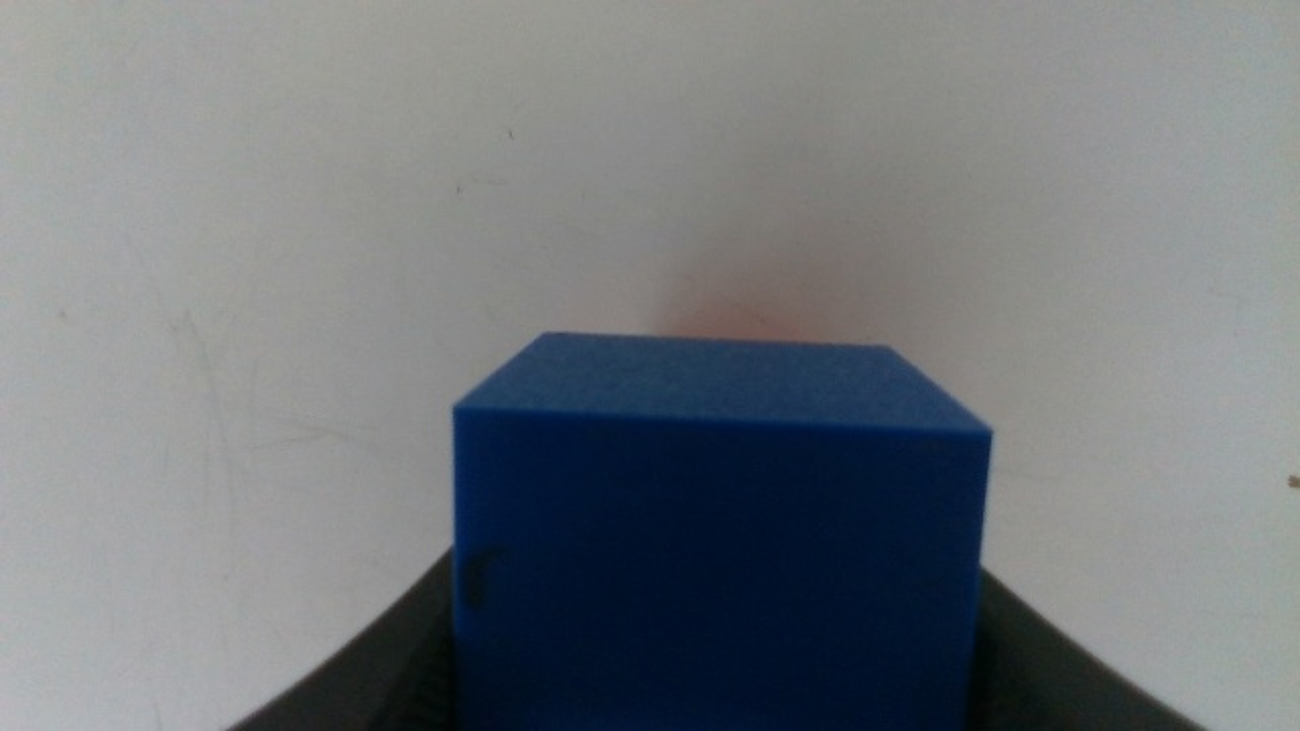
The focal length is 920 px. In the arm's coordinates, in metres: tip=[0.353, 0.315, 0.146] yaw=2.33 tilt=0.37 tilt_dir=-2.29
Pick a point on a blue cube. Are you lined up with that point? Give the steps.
Blue cube: at (716, 533)
Where the gripper would land: (693, 617)
Gap right in the image ≈ 0.002 m
Gap up in the image ≈ 0.015 m
Image right, in the arm's axes = (cos(yaw), sin(yaw)) = (cos(2.33), sin(2.33)) = (-0.688, 0.725)
Image up, in the arm's axes = (-sin(yaw), cos(yaw)) = (-0.725, -0.688)
Move = gap right × image right + gap up × image up = 0.002 × (-0.688, 0.725) + 0.015 × (-0.725, -0.688) = (-0.012, -0.009) m
New position = tip + move = (0.353, 0.315) + (-0.012, -0.009) = (0.341, 0.306) m
Length of the move = √((-0.012)² + (-0.009)²) = 0.015 m
Lined up (within 0.02 m)? 0.015 < 0.02, so yes
